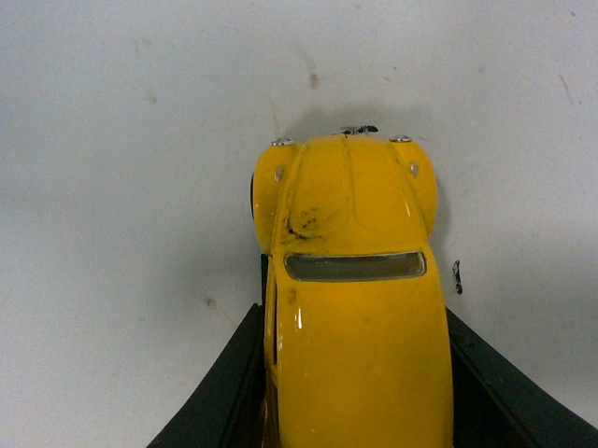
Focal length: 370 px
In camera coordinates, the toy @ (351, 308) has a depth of 3 in.
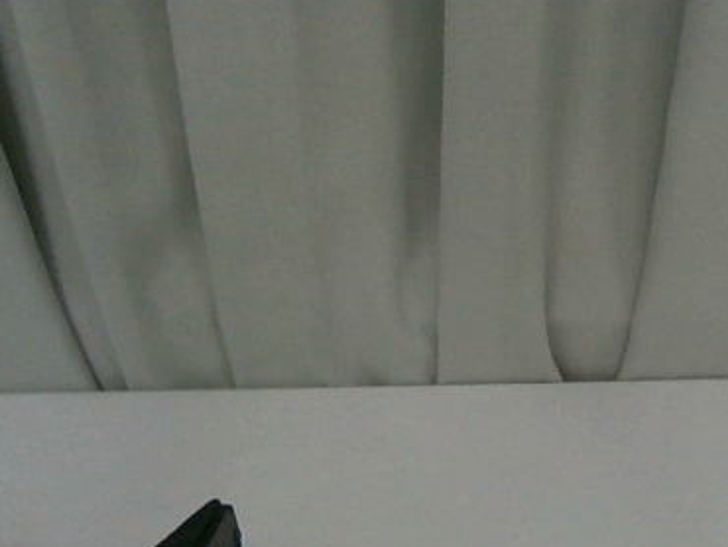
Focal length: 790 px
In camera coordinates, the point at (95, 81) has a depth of 18 in.
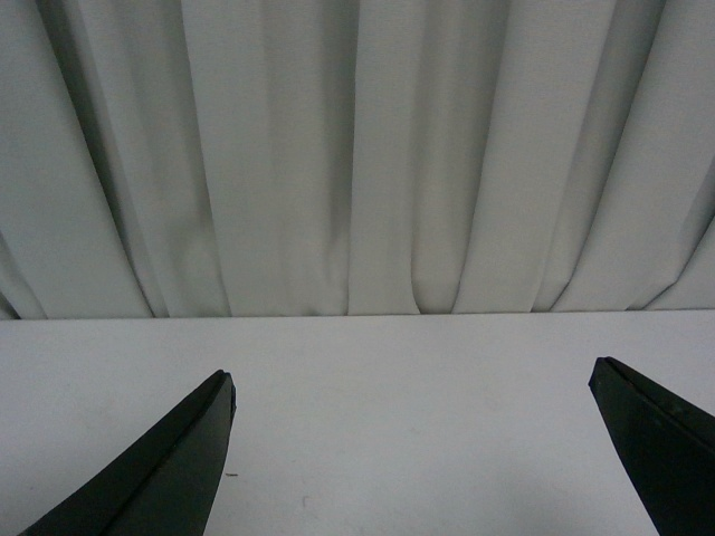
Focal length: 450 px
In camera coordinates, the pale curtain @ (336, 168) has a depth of 17 in.
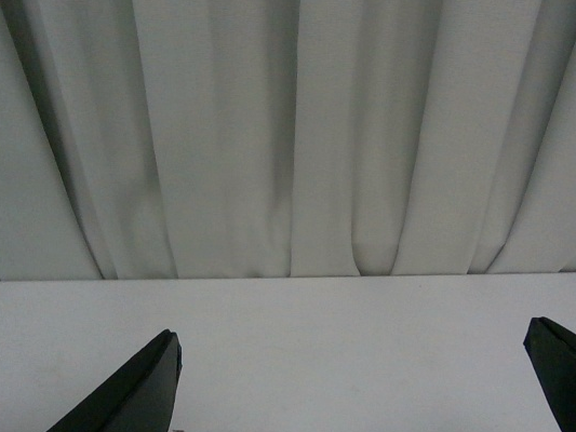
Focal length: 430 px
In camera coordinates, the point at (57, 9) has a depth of 15 in.
